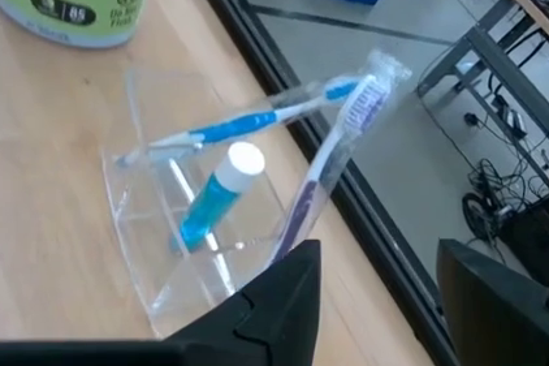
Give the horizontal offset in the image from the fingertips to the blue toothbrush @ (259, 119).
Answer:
Left 6.0 cm
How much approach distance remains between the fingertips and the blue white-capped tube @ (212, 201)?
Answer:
13.7 cm
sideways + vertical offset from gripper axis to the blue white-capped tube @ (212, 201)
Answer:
Left 8.6 cm, then down 4.3 cm
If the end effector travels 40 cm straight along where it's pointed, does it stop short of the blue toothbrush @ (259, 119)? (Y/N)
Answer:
N
